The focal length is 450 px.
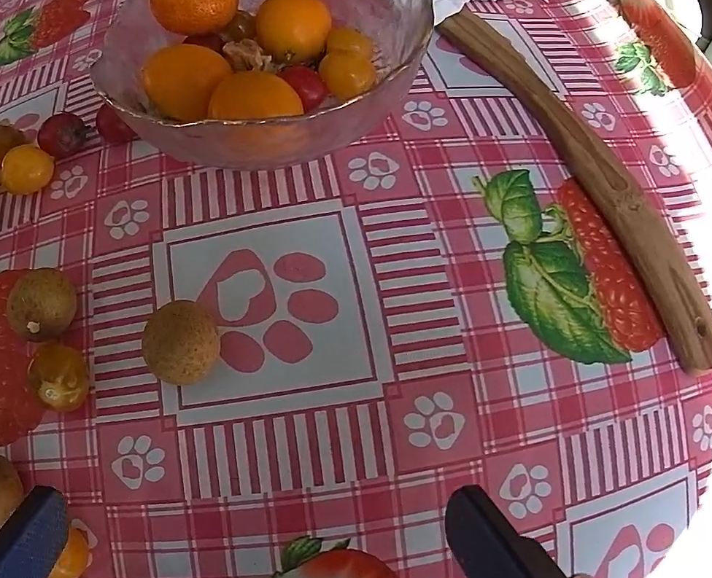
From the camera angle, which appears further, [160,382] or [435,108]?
[435,108]

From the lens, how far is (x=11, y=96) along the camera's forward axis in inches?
7.47

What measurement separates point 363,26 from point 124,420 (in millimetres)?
188

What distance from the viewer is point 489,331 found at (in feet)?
0.490

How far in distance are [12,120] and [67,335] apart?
0.146 m

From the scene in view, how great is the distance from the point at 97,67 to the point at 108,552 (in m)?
0.174

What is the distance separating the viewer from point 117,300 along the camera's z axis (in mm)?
146

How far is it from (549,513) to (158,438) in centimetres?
13.5

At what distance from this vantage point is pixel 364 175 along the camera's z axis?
170 mm

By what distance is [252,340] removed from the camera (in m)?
0.144

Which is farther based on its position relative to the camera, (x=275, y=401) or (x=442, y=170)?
(x=442, y=170)

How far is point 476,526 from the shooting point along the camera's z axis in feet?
0.288

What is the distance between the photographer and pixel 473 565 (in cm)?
8.6

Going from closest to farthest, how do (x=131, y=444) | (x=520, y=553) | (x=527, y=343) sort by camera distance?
1. (x=520, y=553)
2. (x=131, y=444)
3. (x=527, y=343)

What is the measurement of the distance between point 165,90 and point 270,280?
84 mm

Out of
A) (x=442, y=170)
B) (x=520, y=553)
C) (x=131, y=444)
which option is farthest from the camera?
(x=442, y=170)

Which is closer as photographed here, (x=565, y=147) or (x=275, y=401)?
(x=275, y=401)

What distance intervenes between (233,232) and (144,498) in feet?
0.322

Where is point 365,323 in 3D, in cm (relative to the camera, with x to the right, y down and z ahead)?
(0.3, 1.1, 14.8)

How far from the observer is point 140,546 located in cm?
11.5

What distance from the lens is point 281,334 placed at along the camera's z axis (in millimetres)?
145

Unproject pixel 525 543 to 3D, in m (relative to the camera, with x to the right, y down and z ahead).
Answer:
(0.038, 0.049, 0.078)

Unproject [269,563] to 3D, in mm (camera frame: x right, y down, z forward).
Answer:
(-24, 84, 117)
